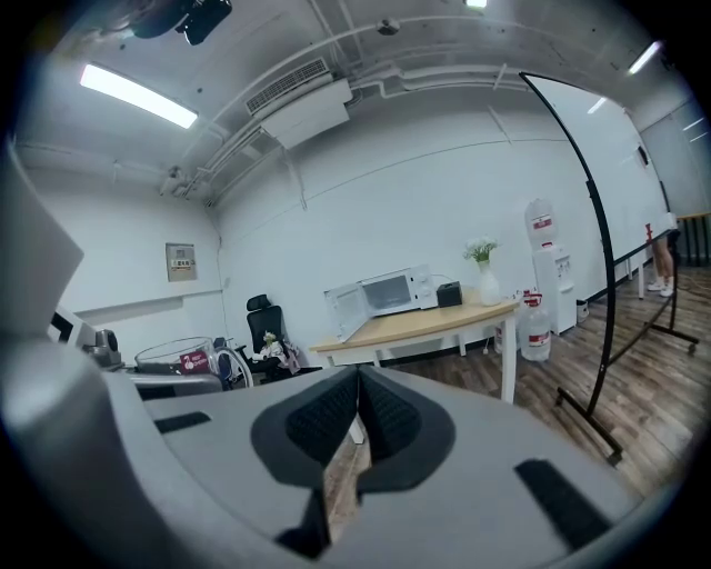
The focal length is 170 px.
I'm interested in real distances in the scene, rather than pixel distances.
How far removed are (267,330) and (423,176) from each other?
2640 mm

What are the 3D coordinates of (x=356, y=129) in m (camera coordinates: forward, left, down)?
(1.727, 0.022, -2.032)

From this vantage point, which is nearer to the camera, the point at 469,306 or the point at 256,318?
the point at 469,306

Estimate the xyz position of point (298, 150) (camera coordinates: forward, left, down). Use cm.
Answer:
(198.1, 86.4, -195.6)

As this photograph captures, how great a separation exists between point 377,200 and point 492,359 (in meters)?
1.99

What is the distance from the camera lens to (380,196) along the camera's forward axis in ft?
5.57

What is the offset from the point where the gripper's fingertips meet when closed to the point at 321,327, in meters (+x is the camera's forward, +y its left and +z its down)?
(1.870, 0.431, 0.463)

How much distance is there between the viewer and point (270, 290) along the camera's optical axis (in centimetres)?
216.4

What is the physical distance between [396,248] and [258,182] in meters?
2.38

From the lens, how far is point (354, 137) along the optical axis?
5.704ft

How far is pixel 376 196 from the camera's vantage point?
5.619ft

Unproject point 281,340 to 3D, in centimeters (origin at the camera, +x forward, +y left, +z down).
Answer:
(186.8, 91.8, 67.4)

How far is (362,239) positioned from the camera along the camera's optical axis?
5.827 feet

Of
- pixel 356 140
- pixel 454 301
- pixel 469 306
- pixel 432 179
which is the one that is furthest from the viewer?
pixel 356 140

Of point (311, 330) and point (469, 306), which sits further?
point (311, 330)

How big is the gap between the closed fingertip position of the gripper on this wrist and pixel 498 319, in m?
0.79

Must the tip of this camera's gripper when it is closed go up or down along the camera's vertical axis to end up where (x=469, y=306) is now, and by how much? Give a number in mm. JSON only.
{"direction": "down", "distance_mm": 54}

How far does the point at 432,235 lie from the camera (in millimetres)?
1576

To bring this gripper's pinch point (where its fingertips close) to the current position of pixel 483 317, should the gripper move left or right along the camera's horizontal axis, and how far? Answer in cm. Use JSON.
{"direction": "right", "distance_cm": 53.7}

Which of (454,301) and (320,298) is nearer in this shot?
(454,301)

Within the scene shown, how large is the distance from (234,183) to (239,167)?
0.962ft

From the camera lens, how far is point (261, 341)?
198.6 cm

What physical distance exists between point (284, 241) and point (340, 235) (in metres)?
0.79

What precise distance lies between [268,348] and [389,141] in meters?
2.87

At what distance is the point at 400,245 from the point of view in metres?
1.67

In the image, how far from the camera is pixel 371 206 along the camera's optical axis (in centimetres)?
173.2

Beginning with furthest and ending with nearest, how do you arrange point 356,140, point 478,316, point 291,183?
1. point 291,183
2. point 356,140
3. point 478,316
